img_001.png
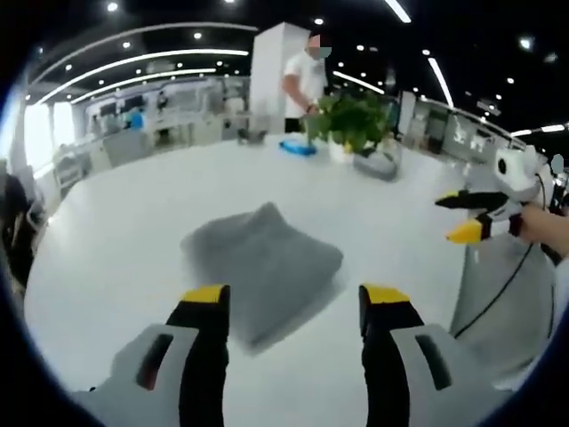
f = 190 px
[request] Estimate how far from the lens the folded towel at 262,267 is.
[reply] Relative to the camera, the folded towel at 262,267 sits at a depth of 245 millimetres.
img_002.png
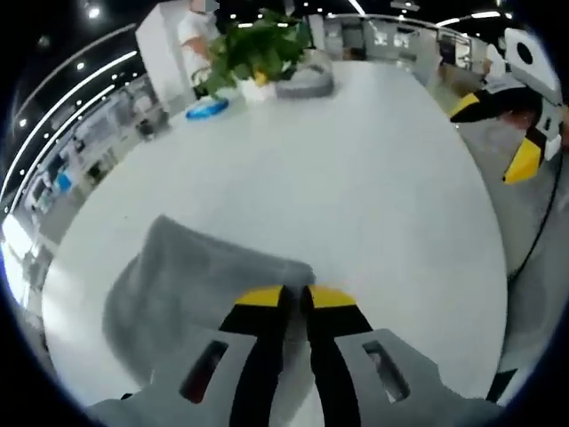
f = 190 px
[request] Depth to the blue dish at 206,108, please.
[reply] The blue dish at 206,108 lies at roughly 561 millimetres from the camera.
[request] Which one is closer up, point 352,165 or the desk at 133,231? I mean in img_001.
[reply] From the camera's viewpoint, the closer of point 352,165 and the desk at 133,231 is the desk at 133,231.
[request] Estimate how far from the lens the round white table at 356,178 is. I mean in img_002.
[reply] Relative to the camera, the round white table at 356,178 sits at a depth of 230 millimetres.
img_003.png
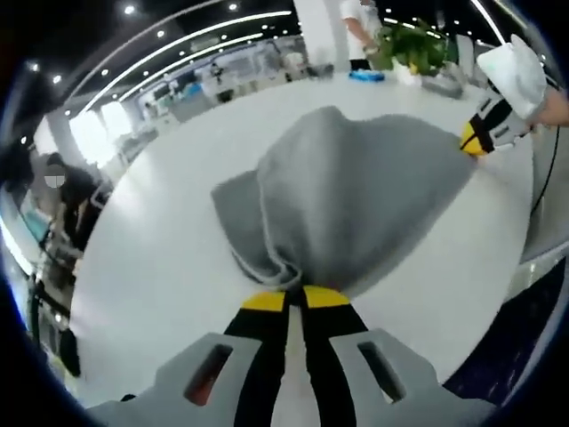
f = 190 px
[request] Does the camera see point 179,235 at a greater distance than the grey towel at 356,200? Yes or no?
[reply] Yes
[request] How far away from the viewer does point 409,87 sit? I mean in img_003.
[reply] Point 409,87 is at a depth of 536 millimetres.
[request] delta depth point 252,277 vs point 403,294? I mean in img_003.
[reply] The depth of point 252,277 exceeds that of point 403,294 by 39 millimetres.
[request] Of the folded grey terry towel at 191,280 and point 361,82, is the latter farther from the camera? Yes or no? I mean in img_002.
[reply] Yes
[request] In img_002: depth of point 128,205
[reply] The distance between the camera and point 128,205 comes out to 301 millimetres.
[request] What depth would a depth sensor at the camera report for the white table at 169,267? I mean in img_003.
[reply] In camera coordinates, the white table at 169,267 has a depth of 174 millimetres.
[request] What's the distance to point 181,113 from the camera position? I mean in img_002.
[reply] The estimated depth of point 181,113 from the camera is 788 millimetres.
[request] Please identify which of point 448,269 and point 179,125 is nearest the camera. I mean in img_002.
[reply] Between point 179,125 and point 448,269, the nearer to the camera turns out to be point 448,269.
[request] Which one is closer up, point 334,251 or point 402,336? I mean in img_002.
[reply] Of point 334,251 and point 402,336, the one in front from the camera's view is point 402,336.
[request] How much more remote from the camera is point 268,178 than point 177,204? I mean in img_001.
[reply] Along the viewing axis, point 268,178 lies beyond point 177,204 by 162 millimetres.
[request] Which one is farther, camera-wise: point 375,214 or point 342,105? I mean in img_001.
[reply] Of point 375,214 and point 342,105, the camera is farther from point 342,105.
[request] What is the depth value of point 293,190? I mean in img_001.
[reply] The distance from the camera to point 293,190 is 516 millimetres.
